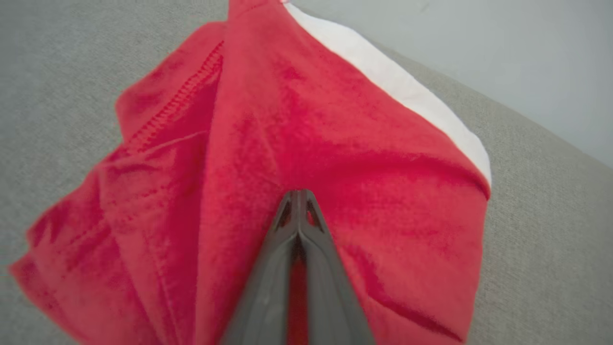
distance from camera to the spot at pixel (440, 89) (centimetres) ... 21.2
farther target (the spot at pixel (551, 155), the spot at pixel (152, 60)) ... spot at pixel (551, 155)
closer: the spot at pixel (502, 141) or the spot at pixel (473, 60) ... spot at pixel (502, 141)
